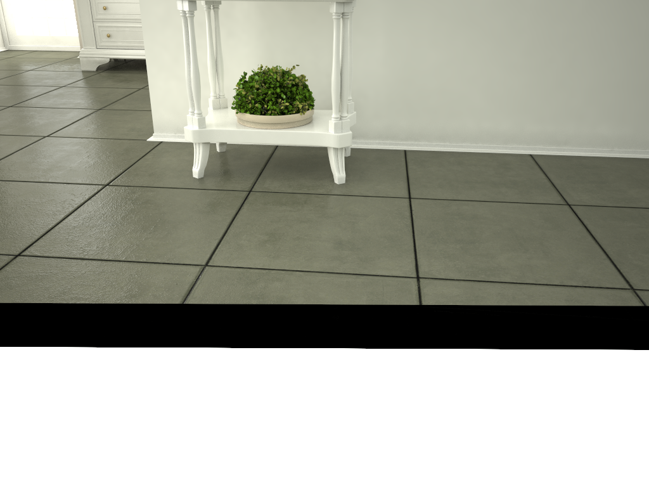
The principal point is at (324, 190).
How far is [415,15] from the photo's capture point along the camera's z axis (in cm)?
248

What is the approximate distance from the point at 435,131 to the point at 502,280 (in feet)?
3.98

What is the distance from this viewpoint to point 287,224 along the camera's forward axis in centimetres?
191

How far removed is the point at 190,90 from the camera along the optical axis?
7.24ft

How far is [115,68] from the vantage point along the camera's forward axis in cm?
471

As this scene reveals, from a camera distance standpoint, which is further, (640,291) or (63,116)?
(63,116)

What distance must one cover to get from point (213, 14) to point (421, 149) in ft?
3.70

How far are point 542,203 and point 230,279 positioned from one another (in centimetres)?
121

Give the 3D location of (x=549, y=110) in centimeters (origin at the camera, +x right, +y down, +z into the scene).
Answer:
(103, -37, 257)

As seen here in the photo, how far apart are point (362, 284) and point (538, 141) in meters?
1.49

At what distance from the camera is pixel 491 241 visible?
1792 millimetres

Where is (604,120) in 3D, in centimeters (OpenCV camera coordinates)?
(128, -32, 256)

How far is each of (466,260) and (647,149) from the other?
1464 millimetres

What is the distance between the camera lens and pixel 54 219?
1.93 meters

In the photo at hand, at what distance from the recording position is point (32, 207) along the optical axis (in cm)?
203

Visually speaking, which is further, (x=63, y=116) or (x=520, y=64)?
(x=63, y=116)

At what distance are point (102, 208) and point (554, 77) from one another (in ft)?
6.51

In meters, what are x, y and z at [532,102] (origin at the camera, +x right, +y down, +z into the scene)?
(0.95, -0.40, 2.57)

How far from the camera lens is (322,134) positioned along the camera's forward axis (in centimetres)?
219

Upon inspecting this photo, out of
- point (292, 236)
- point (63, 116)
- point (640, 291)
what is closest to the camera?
point (640, 291)

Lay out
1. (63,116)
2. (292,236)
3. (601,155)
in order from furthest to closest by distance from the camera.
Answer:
(63,116), (601,155), (292,236)

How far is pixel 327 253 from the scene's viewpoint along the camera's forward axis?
171cm

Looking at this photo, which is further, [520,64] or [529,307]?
[520,64]
